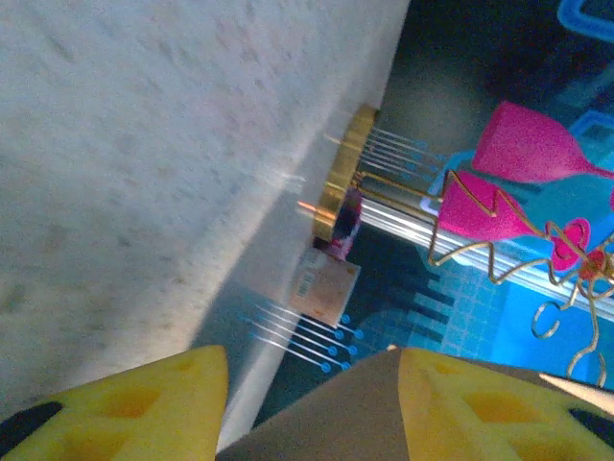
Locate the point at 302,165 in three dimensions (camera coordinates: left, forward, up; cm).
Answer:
(0.3, 23.5, 4.0)

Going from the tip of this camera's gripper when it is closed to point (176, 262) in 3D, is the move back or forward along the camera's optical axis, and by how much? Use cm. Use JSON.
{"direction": "forward", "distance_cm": 2.4}

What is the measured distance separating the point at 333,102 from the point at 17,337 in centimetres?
21.5

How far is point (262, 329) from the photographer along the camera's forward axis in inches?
13.49

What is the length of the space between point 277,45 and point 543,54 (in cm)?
41.5

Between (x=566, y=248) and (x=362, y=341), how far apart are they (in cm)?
46.2

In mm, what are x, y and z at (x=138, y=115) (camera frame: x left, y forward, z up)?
(34, 75, 23)

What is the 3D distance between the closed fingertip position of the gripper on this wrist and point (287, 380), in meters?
0.739

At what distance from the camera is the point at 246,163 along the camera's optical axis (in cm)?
14.2

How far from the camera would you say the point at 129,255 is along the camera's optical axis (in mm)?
92

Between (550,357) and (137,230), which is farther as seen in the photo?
(550,357)

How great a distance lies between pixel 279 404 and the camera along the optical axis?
0.760 meters

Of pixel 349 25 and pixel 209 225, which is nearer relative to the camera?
pixel 209 225

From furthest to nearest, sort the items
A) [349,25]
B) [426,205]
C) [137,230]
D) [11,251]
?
[426,205], [349,25], [137,230], [11,251]

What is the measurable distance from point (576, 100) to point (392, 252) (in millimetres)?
493

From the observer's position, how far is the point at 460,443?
57 mm

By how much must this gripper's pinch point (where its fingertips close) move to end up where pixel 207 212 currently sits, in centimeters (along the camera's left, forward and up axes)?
(3.5, 3.3, 4.0)

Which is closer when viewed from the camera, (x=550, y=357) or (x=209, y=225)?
(x=209, y=225)

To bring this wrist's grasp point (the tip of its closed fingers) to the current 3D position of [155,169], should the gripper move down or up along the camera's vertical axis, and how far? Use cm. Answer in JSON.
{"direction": "up", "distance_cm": 4.8}

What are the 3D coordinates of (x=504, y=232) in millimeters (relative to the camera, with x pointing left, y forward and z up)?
(-252, 474, -4)

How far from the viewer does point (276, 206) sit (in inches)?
8.35

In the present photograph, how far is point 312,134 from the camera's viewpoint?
0.224 metres

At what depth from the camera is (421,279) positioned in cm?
85.2

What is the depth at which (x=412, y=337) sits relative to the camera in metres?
0.810

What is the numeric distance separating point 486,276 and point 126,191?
90.5 centimetres

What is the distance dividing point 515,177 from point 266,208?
36.7cm

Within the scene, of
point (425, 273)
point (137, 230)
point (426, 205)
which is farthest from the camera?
point (425, 273)
